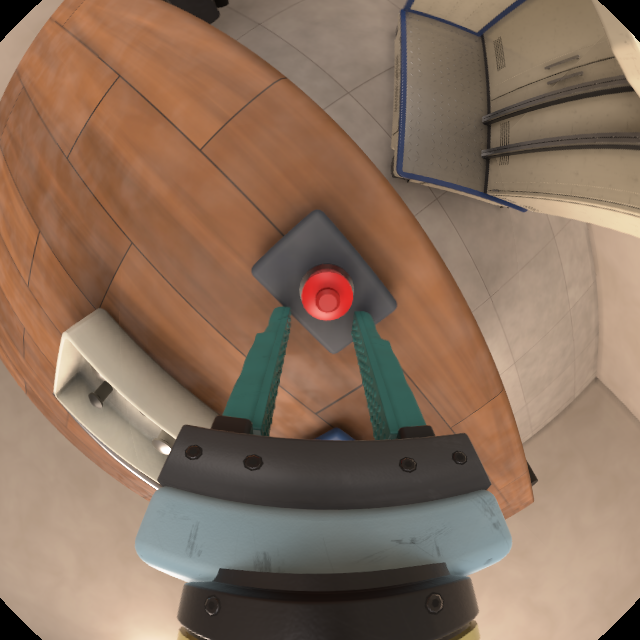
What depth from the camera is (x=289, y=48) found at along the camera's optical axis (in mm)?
592

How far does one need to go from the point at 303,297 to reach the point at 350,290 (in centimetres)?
2.7

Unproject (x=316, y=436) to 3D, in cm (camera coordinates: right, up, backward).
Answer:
(-0.4, -12.0, -24.5)

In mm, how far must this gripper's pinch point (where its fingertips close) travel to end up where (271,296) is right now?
41

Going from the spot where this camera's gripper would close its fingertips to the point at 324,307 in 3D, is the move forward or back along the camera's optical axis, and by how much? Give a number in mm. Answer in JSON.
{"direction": "back", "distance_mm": 28}

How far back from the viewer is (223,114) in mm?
123

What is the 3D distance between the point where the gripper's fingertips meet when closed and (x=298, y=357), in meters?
0.049

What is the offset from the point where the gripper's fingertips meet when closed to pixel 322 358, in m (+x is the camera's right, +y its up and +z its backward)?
(0.001, -0.030, -0.034)

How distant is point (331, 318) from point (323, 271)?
29 millimetres

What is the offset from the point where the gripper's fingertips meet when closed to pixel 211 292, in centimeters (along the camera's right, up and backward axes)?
(-8.2, 2.1, -1.0)

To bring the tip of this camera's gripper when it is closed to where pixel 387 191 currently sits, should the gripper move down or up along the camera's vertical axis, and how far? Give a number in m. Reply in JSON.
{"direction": "up", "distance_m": 0.085}

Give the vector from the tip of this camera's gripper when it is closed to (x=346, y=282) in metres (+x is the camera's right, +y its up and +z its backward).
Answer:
(0.014, 0.022, 0.025)

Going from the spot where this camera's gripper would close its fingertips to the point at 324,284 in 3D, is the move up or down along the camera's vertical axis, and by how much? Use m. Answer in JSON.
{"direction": "up", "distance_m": 0.020}

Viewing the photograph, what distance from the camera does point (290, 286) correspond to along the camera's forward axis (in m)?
0.158

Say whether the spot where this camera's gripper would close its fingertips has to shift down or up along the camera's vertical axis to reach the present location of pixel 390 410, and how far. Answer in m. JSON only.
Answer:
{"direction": "down", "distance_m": 0.032}

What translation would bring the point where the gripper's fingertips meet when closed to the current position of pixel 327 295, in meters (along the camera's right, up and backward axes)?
(0.003, 0.014, 0.031)

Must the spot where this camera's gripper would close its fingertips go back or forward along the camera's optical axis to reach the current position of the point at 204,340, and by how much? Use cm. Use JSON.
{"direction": "forward", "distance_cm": 2.7}

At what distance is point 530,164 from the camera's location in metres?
0.442

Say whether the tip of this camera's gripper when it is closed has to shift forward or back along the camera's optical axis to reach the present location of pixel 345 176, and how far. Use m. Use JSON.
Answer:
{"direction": "back", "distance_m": 0.023}

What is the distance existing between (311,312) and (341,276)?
2.8cm
